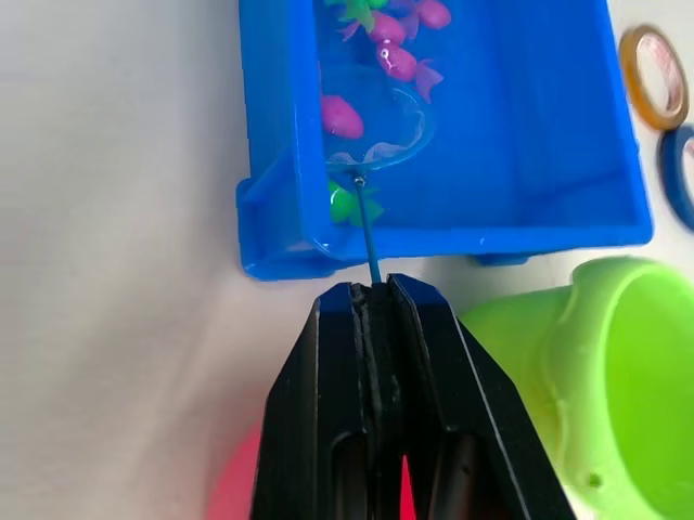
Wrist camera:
Is it the case that point <587, 319> is closer to the camera than the pink fish near <339, 114>? Reply YES or NO. Answer: YES
Looking at this photo, would you say point <401, 456> is nearer to the camera than point <413, 62>? Reply YES or NO. Answer: YES
Has point <612, 280> got more than 40 centimeters of space between it and the camera? Reply YES or NO. Answer: NO
At what distance from the camera does point <101, 117> appear? Answer in a sentence. Answer: The photo places point <101, 117> at a depth of 19 centimeters.
Compute the depth of point <262, 244> in camera coordinates. Answer in a sentence. Answer: In this image, the depth of point <262, 244> is roughly 19 centimeters.
